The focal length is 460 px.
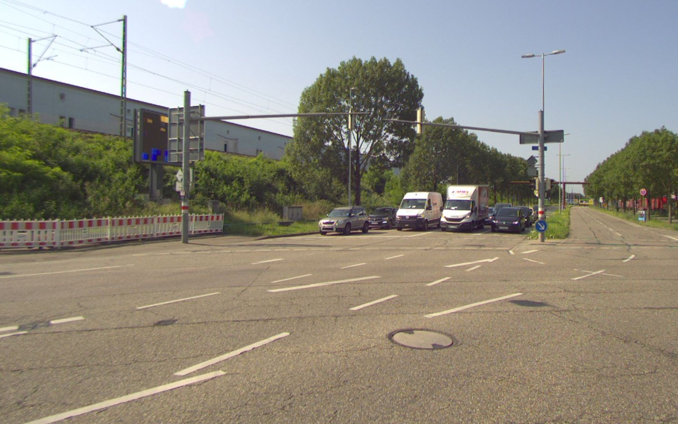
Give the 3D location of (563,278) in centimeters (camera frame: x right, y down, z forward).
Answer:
(499, 141, 998)

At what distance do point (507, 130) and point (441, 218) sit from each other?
852cm

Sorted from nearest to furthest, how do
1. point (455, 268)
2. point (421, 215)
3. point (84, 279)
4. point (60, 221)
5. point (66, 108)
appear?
point (84, 279) → point (455, 268) → point (60, 221) → point (421, 215) → point (66, 108)

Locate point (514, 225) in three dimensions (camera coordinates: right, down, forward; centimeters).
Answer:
(1111, 81, 2847)

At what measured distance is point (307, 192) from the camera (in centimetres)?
4276

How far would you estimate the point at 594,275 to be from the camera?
1084 centimetres

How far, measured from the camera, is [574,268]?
1186 centimetres

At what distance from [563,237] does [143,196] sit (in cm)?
2328

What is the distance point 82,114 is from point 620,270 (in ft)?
202

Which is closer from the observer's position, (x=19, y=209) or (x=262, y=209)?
(x=19, y=209)

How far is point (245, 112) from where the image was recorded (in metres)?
20.2

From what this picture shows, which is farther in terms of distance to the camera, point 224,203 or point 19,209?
point 224,203

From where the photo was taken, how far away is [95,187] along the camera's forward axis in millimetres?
22963

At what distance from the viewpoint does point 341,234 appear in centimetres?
2474

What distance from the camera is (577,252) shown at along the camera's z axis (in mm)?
16322

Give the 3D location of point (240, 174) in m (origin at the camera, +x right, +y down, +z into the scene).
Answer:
(-7.50, -2.79, 35.34)

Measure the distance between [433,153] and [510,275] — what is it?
1893 inches

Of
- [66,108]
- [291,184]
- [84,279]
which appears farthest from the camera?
[66,108]

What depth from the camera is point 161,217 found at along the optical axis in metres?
21.3

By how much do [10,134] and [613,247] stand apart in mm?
27043

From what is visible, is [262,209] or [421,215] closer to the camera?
[421,215]

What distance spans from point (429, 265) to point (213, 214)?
14.7m

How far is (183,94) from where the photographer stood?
19887 millimetres
